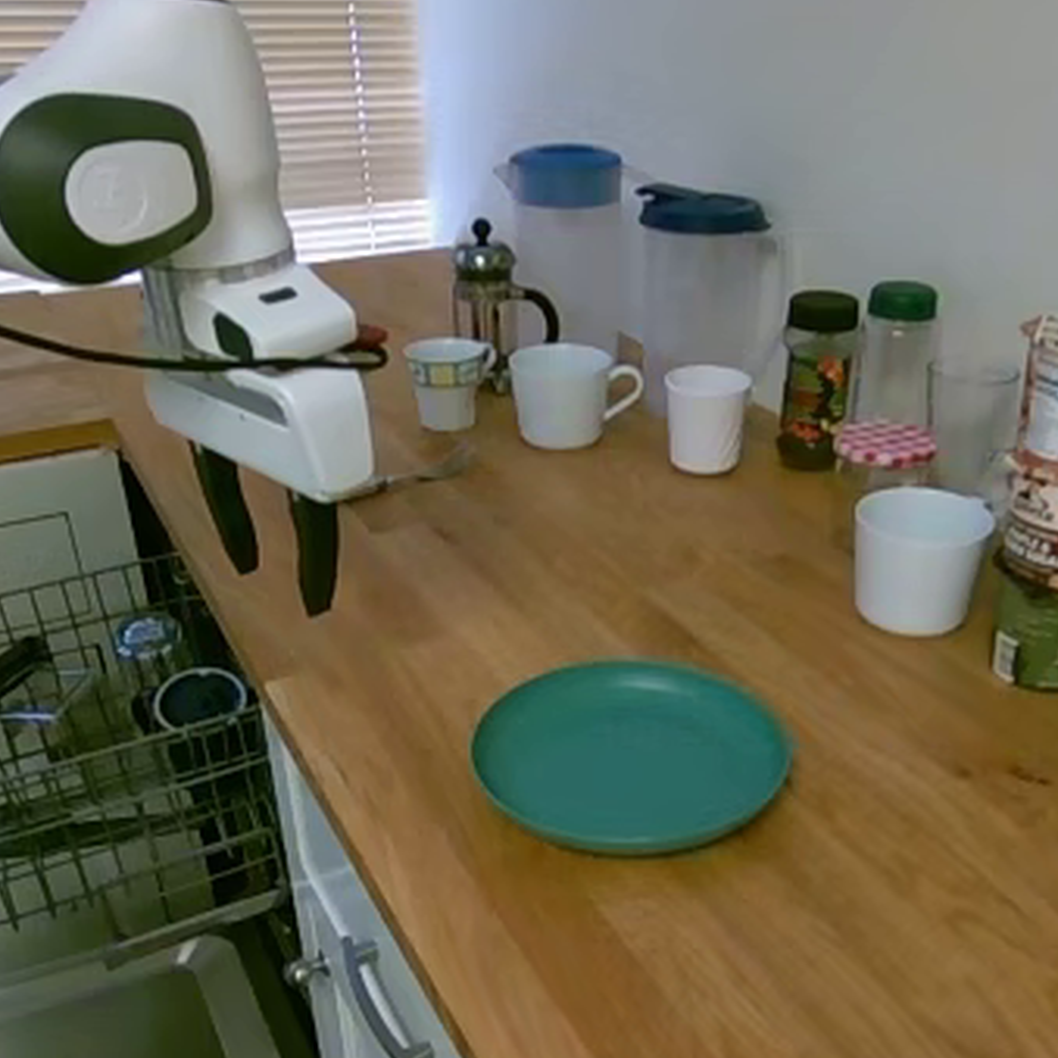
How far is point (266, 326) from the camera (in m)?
0.639
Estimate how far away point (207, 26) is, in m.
0.595
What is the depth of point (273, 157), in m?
0.644
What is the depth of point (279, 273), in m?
0.666
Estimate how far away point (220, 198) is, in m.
0.627
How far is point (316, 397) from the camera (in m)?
0.654
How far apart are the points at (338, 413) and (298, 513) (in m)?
0.082
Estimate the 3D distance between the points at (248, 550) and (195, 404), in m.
0.112
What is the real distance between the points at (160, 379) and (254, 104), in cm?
19.9
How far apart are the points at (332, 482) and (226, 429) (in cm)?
10.0
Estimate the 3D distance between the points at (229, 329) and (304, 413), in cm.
5.8
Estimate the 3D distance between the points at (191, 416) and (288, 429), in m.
0.115
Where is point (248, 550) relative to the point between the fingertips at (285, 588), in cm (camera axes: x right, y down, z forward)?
-3.0, -2.7, 1.6
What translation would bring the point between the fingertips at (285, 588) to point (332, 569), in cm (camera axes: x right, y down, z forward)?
4.1, -0.8, -4.3
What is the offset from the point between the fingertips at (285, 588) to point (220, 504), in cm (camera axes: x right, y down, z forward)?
-4.1, -5.5, -1.0
